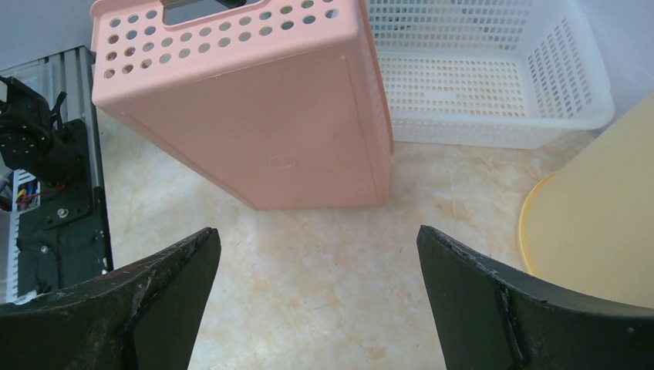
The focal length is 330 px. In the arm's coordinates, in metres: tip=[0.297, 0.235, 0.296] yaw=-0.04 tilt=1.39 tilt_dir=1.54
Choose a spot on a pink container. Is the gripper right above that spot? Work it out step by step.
Pink container: at (246, 86)
Spot straight below the gripper: (332, 323)
Error right in the picture ≈ -0.052 m
Error up in the picture ≈ 0.113 m
Picture right, in the arm's axes = (cos(yaw), sin(yaw)) = (cos(-0.04), sin(-0.04)) = (0.999, -0.040)
Picture up, in the arm's axes = (-sin(yaw), cos(yaw)) = (0.040, 0.999)
Move = error right × picture right + error up × picture up = -0.052 × (0.999, -0.040) + 0.113 × (0.040, 0.999) = (-0.047, 0.115) m
Target = tip + move = (0.297, 0.235) + (-0.047, 0.115) = (0.250, 0.350) m
Length of the move = √((-0.047)² + 0.115²) = 0.124 m
Lined up (within 0.02 m)? 0.124 ≥ 0.02, so no
